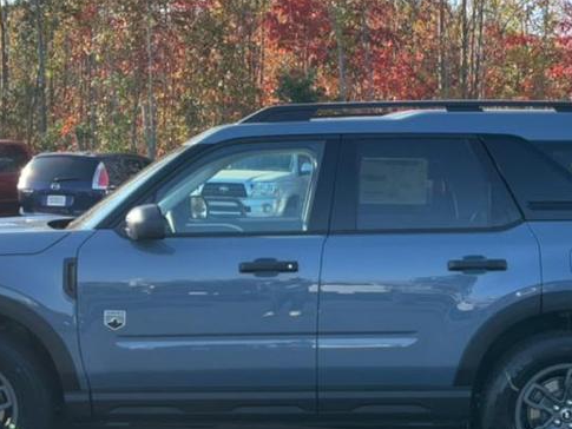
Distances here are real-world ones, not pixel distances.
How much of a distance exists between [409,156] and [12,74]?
39.4 meters

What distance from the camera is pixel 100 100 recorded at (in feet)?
129

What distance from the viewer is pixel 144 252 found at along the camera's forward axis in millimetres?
5347

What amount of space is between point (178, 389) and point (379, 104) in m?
1.91

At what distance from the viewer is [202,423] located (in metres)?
5.44

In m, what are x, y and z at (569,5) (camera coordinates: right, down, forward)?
(8.70, -6.42, 33.44)

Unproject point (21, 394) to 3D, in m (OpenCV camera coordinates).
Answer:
(-1.32, 0.90, 5.33)

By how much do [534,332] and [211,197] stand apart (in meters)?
1.80

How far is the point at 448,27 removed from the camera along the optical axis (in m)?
29.6

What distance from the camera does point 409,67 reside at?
3323 cm

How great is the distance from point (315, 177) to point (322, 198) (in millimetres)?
124

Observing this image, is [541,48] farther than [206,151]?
Yes

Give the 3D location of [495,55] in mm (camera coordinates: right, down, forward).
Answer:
(6486, -4883, 33512)

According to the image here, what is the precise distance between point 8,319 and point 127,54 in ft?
85.0

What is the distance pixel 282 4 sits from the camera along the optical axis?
32307 mm

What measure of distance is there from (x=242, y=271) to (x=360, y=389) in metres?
0.84

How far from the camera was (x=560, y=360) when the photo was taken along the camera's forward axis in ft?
17.5

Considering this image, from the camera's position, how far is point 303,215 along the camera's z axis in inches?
215

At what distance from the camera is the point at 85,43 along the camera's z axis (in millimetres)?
33380

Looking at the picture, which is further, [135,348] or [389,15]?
[389,15]

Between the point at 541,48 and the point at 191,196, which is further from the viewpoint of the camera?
the point at 541,48
